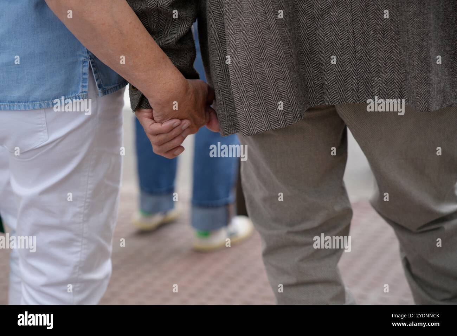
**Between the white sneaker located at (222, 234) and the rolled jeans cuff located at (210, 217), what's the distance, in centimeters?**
Best guess: 9.2 cm.

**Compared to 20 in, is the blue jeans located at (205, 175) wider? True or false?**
False

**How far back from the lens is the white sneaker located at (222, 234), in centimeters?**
302.2 cm or so.

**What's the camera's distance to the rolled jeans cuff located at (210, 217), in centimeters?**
About 299.1 cm from the camera.

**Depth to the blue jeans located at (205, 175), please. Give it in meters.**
2.955 m, roughly.

